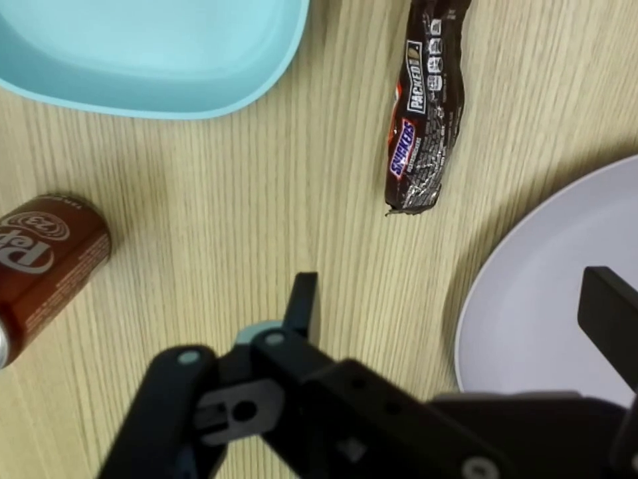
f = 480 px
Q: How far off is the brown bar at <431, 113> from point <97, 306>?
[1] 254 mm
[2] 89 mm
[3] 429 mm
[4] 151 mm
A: [1]
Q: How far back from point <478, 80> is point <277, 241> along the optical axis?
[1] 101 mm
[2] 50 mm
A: [2]
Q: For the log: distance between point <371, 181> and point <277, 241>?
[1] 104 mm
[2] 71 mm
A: [2]
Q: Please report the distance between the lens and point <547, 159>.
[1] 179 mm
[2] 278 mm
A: [2]
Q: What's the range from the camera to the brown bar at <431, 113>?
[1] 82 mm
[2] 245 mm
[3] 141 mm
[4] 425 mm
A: [2]
